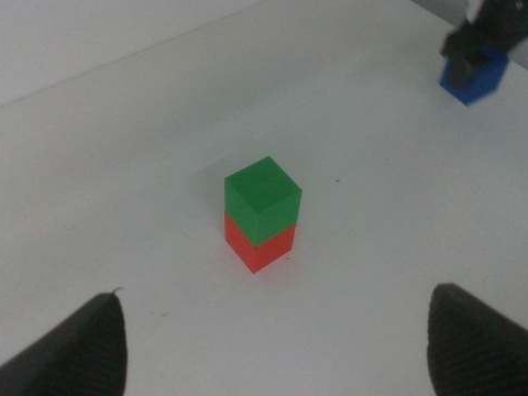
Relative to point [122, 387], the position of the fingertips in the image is higher.
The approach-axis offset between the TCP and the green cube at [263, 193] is 30.6 centimeters.
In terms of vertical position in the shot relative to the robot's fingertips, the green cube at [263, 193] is further up.
